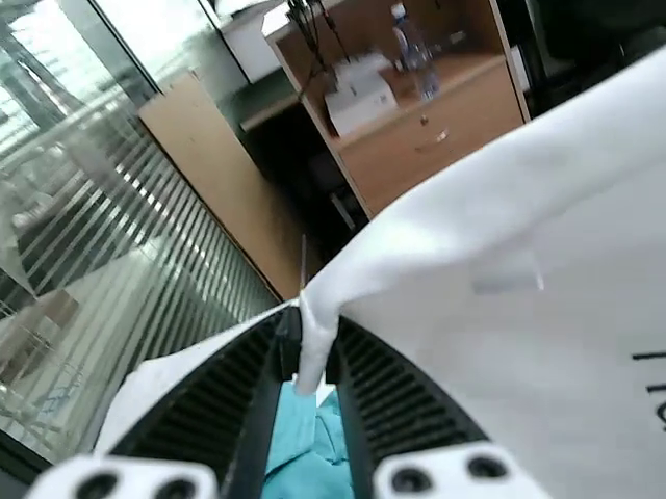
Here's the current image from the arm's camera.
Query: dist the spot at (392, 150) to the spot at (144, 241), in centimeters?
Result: Somewhere around 93.7 cm.
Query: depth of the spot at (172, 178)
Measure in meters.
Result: Maybe 1.375 m.
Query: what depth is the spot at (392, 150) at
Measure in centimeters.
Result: Its depth is about 169.7 cm.
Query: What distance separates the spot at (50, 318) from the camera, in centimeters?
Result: Estimated at 81.3 cm.
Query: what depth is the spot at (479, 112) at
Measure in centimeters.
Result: That's 163.1 cm.
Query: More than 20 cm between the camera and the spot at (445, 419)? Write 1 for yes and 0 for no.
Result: 0
